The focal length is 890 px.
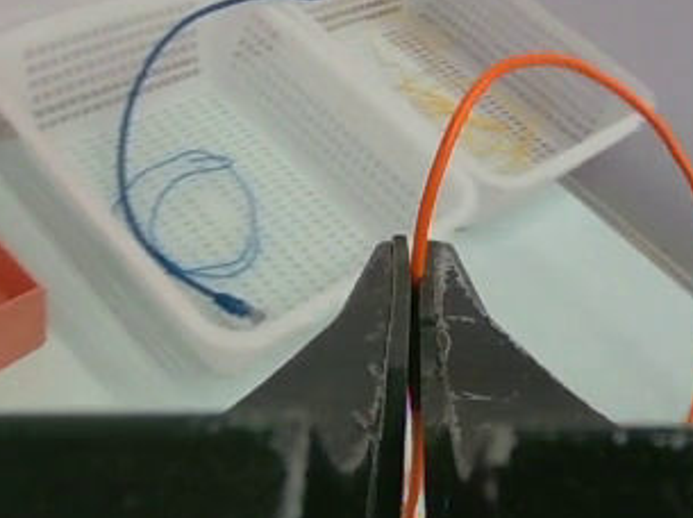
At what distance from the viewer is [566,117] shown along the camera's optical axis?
910 mm

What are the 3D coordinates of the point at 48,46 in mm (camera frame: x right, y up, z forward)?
(-241, 174, 729)

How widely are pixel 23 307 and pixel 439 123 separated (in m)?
0.452

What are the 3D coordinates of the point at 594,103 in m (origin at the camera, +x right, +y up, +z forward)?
(0.253, 0.159, 0.880)

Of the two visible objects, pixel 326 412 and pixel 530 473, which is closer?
pixel 530 473

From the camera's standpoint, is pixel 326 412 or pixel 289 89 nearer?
pixel 326 412

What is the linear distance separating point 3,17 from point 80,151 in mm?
126

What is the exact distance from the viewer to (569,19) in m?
0.893

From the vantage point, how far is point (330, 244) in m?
0.767

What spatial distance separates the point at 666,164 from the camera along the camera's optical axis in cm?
87.2

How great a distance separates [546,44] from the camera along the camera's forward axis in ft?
2.966

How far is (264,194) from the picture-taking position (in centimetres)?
78.6

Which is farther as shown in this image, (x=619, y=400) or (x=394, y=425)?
(x=619, y=400)

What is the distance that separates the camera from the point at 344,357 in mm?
96

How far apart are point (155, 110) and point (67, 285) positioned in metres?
0.205

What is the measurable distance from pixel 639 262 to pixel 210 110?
1.419ft

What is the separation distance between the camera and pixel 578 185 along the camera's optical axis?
0.913 metres

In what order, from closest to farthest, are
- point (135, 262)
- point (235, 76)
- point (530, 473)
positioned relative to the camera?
1. point (530, 473)
2. point (135, 262)
3. point (235, 76)

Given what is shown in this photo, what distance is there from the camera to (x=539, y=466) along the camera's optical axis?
0.033m

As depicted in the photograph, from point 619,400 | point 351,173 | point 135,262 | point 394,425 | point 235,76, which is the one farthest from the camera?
point 235,76

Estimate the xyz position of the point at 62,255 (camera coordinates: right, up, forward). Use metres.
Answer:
(-0.219, 0.005, 0.712)

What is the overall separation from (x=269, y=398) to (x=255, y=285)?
0.640 metres

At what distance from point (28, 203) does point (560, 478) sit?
2.477 ft
